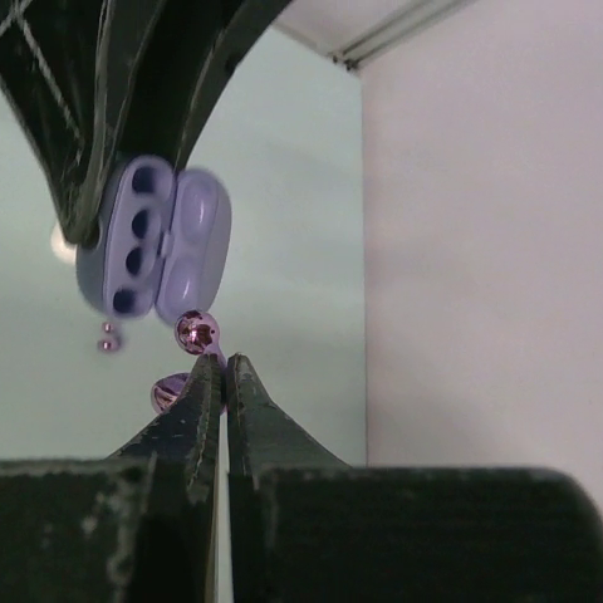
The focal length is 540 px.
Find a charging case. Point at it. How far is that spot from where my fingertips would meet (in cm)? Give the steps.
Where the fingertips would meet: pixel (224, 366), depth: about 14.9 cm
Charging case: pixel (150, 269), depth: about 20.4 cm
Ahead = object depth - fingertip depth = 20.4 - 14.9 = 5.5 cm
Right of the fingertips: about -2.8 cm
Down from the fingertips: about -3.0 cm
Total distance = sqrt(ahead^2 + right^2 + down^2) = sqrt(5.5^2 + (-2.8)^2 + (-3.0)^2) = 6.9 cm
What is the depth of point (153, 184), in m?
0.199
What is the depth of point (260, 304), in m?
0.619
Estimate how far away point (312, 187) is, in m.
0.701
